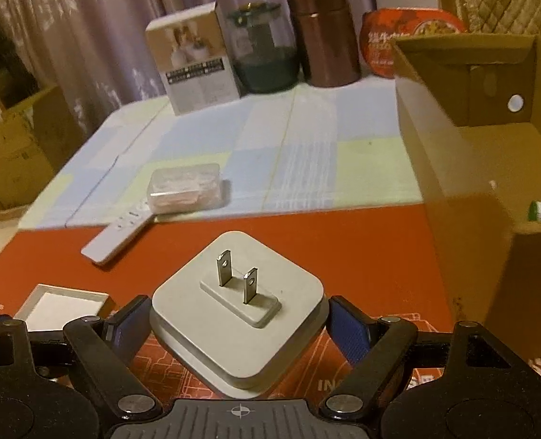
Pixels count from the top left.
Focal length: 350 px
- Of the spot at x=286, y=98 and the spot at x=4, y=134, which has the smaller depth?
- The spot at x=286, y=98.
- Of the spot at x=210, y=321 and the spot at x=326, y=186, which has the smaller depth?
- The spot at x=210, y=321.
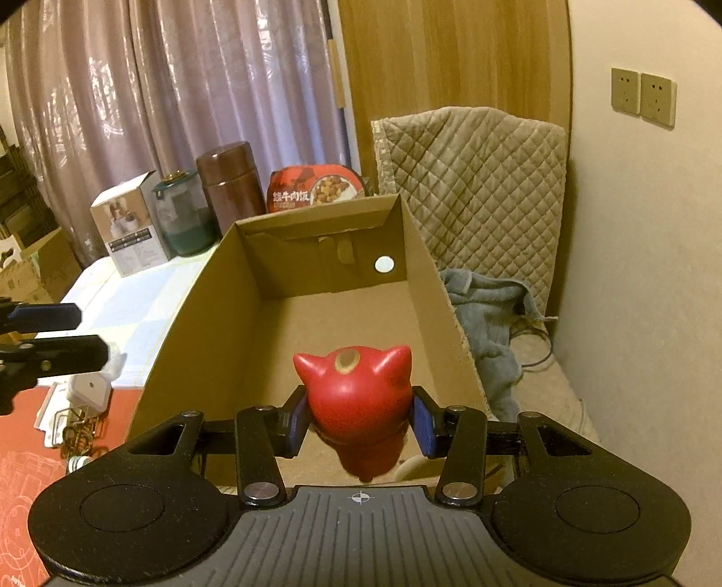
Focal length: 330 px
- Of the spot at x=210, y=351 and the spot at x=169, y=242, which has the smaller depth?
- The spot at x=210, y=351.
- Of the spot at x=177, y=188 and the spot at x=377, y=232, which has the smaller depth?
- The spot at x=377, y=232.
